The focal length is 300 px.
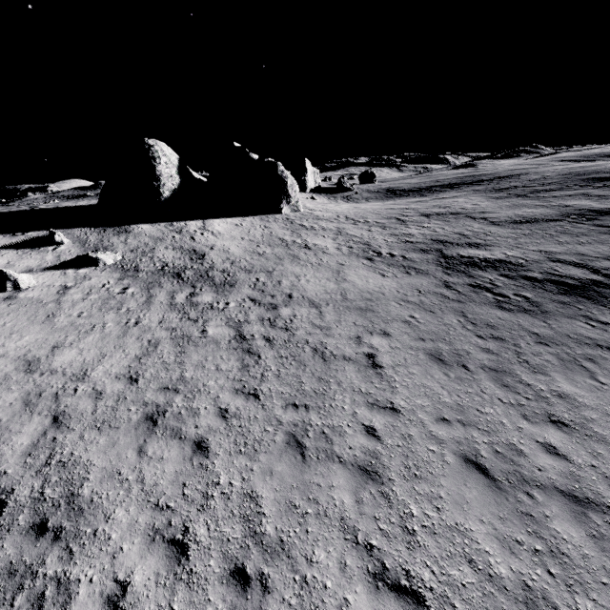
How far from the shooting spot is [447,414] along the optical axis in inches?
328

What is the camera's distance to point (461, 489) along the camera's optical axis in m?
6.44

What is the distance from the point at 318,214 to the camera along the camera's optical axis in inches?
1391

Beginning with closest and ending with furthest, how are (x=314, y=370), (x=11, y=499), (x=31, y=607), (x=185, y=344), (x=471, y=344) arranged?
(x=31, y=607) < (x=11, y=499) < (x=314, y=370) < (x=471, y=344) < (x=185, y=344)

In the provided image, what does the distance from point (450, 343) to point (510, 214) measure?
2458cm

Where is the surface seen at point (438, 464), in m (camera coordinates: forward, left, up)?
(6.99, -3.07, -3.66)

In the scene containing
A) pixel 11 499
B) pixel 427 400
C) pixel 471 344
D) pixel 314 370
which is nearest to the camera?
pixel 11 499

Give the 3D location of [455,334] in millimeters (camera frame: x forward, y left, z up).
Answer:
(11930, -5872, -1137)

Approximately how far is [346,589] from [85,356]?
35.8 ft

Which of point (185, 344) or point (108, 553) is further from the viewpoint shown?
point (185, 344)

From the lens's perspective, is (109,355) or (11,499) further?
(109,355)

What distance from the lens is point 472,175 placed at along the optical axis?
75.9 meters

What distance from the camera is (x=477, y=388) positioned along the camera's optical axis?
360 inches

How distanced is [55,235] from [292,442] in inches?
882

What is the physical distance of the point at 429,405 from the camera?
8.66m

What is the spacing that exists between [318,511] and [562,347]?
33.4 ft

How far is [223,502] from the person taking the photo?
641 cm

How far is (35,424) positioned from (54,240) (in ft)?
56.7

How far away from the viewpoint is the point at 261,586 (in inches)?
201

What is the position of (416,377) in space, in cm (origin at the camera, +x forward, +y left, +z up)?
(977, -356, -233)

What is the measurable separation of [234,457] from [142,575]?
2.57m

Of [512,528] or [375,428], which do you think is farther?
[375,428]

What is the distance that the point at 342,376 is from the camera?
998 centimetres
